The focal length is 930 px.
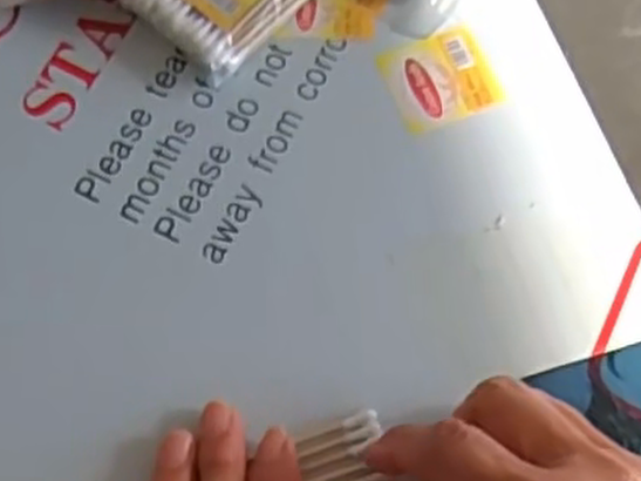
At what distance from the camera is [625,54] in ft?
1.302

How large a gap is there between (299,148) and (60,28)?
0.117 m

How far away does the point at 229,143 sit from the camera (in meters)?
0.377

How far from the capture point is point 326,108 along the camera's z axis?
0.384 metres

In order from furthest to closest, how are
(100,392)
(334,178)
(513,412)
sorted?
(334,178) > (100,392) > (513,412)

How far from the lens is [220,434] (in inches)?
12.76

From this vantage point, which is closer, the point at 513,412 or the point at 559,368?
the point at 513,412

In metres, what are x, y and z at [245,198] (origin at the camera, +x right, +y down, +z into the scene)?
(-0.030, -0.016, 0.369)

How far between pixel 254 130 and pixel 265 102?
0.014 metres

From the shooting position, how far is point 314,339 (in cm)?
35.0

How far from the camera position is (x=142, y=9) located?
1.253 feet

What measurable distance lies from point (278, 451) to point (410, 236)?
99mm

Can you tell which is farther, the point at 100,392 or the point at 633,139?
the point at 633,139

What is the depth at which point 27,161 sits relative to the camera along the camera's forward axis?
37.1 cm

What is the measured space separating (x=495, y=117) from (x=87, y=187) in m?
0.167

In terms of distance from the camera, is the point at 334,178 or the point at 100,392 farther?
the point at 334,178

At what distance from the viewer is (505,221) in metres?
0.368

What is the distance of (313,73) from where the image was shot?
389mm

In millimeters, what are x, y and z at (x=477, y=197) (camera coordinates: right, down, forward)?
(62, -17, 371)

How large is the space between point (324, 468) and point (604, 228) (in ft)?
0.465

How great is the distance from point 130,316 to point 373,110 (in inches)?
5.06

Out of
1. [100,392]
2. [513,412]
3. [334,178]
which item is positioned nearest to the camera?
[513,412]

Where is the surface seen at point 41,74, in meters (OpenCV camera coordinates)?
(-0.117, -0.070, 0.384)
